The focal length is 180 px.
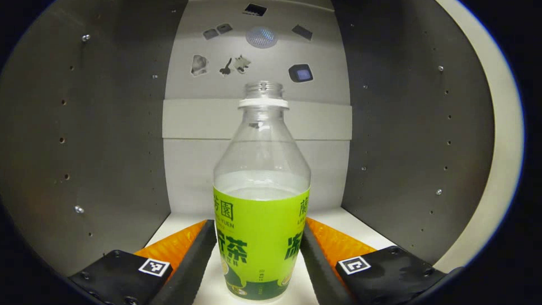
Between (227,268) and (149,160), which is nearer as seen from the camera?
(227,268)

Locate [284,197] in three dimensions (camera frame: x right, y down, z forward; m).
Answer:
(0.007, 0.027, 0.092)

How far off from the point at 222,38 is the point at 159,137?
241mm

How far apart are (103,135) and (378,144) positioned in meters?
0.360

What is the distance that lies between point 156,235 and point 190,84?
29.8 cm

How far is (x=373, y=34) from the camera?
0.652 ft

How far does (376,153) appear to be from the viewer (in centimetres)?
25.1

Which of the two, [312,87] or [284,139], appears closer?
[284,139]

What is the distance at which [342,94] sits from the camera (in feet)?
1.054

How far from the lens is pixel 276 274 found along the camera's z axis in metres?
0.099

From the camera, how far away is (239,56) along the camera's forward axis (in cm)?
27.8

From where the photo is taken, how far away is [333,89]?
0.316 m

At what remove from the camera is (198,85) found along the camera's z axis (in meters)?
0.275

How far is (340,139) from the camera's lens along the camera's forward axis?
0.311 metres

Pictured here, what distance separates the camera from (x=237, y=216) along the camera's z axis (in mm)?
91

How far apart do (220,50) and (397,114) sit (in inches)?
12.60

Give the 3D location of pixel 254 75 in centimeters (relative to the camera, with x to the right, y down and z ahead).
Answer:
(-2.7, -15.4, 28.8)

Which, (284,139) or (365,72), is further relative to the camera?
(365,72)

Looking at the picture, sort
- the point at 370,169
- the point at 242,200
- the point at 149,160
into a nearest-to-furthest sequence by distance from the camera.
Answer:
the point at 242,200 → the point at 149,160 → the point at 370,169

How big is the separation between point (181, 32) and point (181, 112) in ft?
0.646

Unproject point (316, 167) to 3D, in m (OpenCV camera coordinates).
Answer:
(0.083, 0.030, 0.315)

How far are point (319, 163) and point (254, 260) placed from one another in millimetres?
246

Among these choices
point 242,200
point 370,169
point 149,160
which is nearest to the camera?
point 242,200
